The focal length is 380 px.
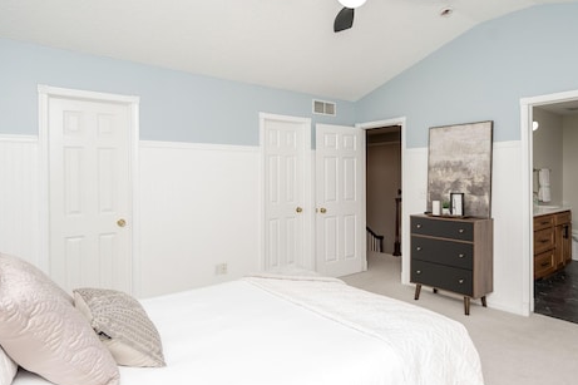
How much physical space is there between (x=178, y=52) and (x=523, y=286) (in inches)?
159

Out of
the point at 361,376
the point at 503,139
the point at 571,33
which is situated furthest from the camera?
the point at 503,139

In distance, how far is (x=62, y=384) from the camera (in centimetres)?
139

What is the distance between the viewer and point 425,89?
4357 millimetres

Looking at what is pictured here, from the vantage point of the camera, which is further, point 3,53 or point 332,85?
point 332,85

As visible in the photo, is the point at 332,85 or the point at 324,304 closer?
the point at 324,304

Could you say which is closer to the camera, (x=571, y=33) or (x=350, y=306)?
(x=350, y=306)

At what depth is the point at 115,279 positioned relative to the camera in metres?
3.84

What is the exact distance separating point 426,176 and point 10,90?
408cm

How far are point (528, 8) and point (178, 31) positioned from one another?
10.9ft

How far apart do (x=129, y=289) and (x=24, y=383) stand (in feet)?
8.31

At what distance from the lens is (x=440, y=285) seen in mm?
3790

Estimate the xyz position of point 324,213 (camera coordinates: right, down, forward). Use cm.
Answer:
(48, 27, 498)

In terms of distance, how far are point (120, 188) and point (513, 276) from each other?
395 centimetres

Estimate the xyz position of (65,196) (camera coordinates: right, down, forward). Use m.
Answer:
(-1.93, 0.02, 3.57)

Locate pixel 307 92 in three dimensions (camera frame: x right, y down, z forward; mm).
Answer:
(256, -1292, 4767)

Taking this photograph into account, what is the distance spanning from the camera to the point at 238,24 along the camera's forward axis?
3363mm

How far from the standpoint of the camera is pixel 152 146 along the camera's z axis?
151 inches

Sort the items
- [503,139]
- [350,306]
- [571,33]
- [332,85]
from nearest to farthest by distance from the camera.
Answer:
[350,306], [571,33], [503,139], [332,85]

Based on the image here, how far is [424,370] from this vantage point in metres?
1.67

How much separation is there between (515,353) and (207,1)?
366 cm

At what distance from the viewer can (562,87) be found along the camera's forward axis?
3.15 m

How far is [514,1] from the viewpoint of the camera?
3.25m
